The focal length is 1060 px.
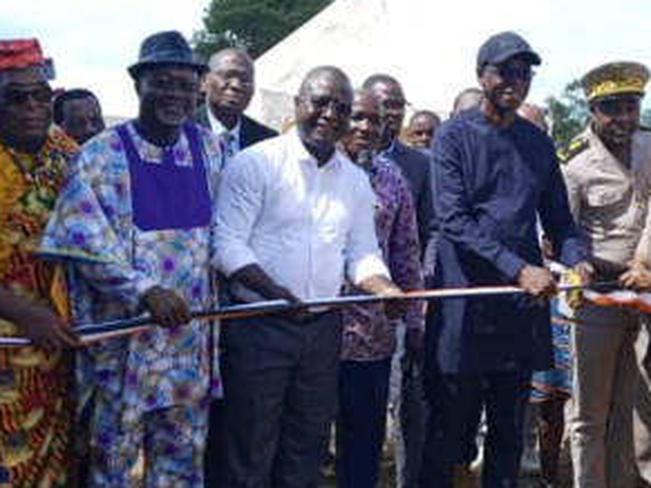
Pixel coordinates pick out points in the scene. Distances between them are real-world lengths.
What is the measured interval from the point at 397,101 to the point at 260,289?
232 cm

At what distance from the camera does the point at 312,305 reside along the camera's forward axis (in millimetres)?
3990

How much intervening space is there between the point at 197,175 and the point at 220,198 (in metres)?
0.13

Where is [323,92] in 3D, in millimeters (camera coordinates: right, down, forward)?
(-6, -576, 4086)

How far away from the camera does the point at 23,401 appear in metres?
3.86

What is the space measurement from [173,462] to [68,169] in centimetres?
115

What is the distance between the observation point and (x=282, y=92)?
45.4 ft

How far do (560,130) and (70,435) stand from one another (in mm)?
24088

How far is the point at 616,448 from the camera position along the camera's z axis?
502 centimetres

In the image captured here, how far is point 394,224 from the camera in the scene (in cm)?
492

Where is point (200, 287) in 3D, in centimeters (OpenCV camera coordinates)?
(-46, 16, 399)

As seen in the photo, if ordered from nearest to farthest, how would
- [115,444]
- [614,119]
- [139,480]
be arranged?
[115,444] < [614,119] < [139,480]

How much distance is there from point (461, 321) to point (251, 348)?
2.78ft

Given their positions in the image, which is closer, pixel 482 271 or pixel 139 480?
pixel 482 271

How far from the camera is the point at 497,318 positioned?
4.22 metres

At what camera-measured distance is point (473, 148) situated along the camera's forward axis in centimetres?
430

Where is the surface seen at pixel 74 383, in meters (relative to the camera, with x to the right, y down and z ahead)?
(-0.92, 0.52, 4.03)

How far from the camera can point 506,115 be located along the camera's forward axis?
14.2 ft

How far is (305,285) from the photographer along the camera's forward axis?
13.5ft

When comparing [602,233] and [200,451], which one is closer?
[200,451]

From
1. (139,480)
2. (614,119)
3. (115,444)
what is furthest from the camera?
(139,480)

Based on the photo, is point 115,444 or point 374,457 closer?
point 115,444

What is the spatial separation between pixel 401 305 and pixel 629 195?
1.39 metres
